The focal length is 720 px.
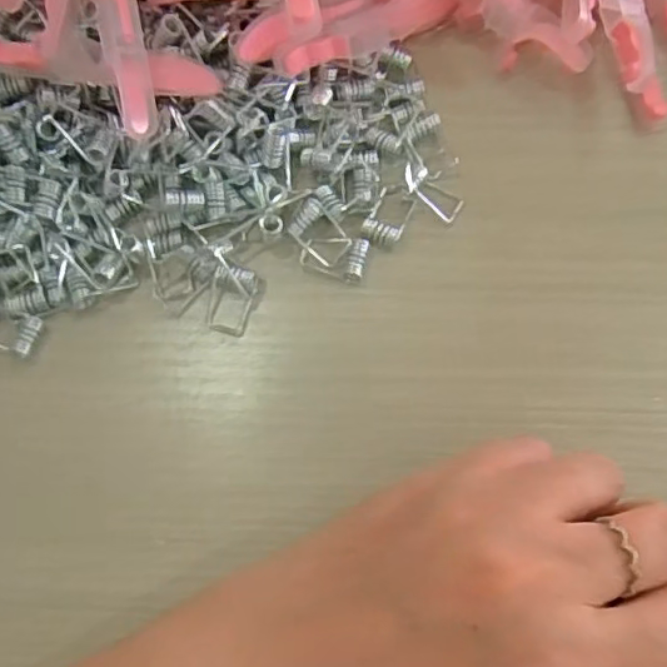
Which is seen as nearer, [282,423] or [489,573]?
[489,573]

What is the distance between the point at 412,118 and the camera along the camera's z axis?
0.860 ft

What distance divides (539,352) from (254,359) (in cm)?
9.6

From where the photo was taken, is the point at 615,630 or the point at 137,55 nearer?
the point at 615,630

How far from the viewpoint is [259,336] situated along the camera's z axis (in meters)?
0.250

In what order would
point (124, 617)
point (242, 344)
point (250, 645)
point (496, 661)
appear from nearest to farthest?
point (496, 661)
point (250, 645)
point (124, 617)
point (242, 344)

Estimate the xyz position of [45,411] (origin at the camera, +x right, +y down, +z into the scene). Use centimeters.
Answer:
(-9.6, 2.6, 24.4)

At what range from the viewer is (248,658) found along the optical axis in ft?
0.585

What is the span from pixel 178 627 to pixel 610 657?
0.109m

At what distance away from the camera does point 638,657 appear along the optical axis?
160mm

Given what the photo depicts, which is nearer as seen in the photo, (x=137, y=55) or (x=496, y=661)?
(x=496, y=661)

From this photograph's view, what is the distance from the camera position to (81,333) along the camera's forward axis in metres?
0.253

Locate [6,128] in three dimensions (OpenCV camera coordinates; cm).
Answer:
(-11.0, -6.9, 25.1)

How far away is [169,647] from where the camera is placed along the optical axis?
0.186m

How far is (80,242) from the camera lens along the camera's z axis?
25.3cm

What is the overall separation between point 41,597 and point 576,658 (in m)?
0.162

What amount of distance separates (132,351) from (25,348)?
3.5 centimetres

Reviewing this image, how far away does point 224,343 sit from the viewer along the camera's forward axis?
24.8 cm

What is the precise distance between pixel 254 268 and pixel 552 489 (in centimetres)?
12.9

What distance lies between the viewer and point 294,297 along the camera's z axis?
0.830 feet

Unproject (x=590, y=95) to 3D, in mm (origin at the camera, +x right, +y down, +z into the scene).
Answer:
(95, -88, 268)

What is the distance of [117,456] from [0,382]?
0.049 meters

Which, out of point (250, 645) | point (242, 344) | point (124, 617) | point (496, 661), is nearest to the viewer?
point (496, 661)
